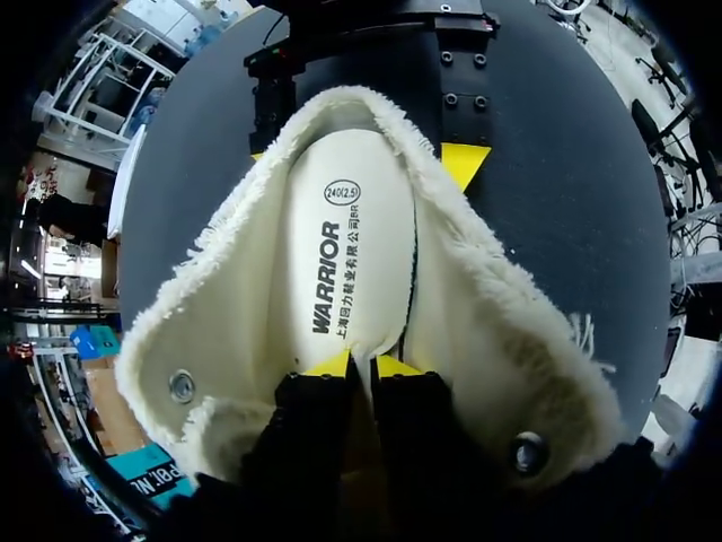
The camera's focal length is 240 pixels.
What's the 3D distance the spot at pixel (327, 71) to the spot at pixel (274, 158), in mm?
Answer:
119
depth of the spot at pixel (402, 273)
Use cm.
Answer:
9.4
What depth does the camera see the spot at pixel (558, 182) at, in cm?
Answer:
9.3
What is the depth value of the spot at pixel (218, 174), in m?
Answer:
0.163
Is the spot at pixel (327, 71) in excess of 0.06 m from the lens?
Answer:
Yes
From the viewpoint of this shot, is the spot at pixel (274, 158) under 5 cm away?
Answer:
No
